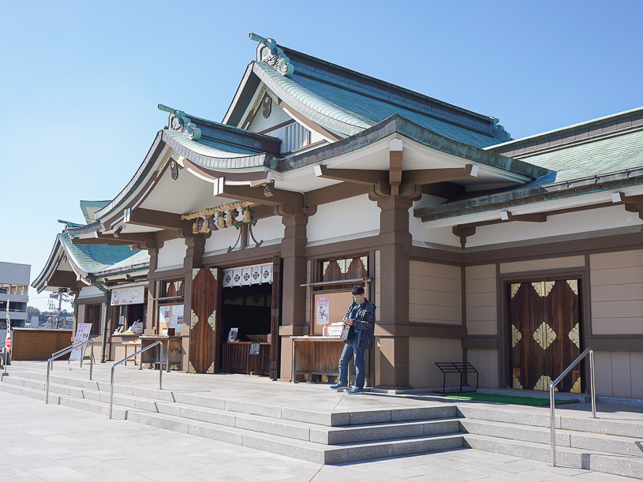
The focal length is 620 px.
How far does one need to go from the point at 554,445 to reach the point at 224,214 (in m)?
9.06

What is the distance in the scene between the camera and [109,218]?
14859 millimetres

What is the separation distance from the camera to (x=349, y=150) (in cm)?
905

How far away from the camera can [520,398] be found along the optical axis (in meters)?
9.21

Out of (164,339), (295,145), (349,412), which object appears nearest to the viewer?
(349,412)

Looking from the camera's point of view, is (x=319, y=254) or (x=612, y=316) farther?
(x=319, y=254)

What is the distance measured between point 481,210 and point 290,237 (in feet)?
12.8

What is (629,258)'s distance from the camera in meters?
9.14

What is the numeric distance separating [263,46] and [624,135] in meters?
7.28

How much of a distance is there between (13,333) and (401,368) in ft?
56.4

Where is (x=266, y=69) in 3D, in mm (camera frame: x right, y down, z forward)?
(-1157, -3597, 12995)

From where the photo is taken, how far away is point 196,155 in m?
11.5

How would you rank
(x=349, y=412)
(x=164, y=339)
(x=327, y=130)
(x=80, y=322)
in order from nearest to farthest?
(x=349, y=412)
(x=327, y=130)
(x=164, y=339)
(x=80, y=322)

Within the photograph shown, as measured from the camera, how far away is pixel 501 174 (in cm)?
1009

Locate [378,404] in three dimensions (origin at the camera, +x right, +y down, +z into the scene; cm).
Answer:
(74, 213, 813)

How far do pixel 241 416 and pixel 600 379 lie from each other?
540 cm

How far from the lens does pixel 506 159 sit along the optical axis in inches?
394

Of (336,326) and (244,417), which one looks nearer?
(244,417)

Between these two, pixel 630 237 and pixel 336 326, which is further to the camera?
pixel 336 326

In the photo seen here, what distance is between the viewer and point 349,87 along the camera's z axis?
14196 mm

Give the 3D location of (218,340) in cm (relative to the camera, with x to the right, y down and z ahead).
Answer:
(-236, 228, 1426)

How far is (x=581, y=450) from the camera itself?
6628 mm

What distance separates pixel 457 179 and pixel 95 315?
16.8m
